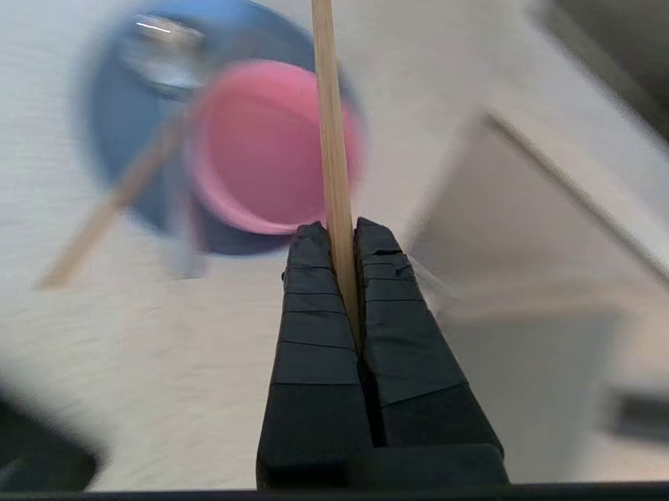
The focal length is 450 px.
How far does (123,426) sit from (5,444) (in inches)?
2.50

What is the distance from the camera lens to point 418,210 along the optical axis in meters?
0.391

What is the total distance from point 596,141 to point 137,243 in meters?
0.457

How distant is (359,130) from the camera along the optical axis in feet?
1.239

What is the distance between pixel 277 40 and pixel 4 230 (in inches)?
8.66

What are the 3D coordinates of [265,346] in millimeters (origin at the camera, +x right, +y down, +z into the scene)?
(-48, 68, 315)

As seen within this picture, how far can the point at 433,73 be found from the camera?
0.420 m

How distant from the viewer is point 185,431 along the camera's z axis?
283 millimetres

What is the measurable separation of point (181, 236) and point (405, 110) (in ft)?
0.739

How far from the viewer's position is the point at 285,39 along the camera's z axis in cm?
32.1

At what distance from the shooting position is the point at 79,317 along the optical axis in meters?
0.272

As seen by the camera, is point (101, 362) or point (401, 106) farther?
point (401, 106)

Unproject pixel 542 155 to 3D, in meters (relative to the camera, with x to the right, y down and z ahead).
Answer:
(0.227, -0.104, 0.513)

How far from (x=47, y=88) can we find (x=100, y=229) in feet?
0.337

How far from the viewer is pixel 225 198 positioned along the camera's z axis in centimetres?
26.2

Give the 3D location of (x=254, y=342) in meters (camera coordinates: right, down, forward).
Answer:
(-0.056, 0.064, 0.312)

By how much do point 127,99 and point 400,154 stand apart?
8.60 inches

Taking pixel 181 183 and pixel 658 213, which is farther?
pixel 658 213

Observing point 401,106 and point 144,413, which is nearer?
point 144,413

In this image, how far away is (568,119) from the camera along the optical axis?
47.6cm

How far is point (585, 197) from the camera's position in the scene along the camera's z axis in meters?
0.535
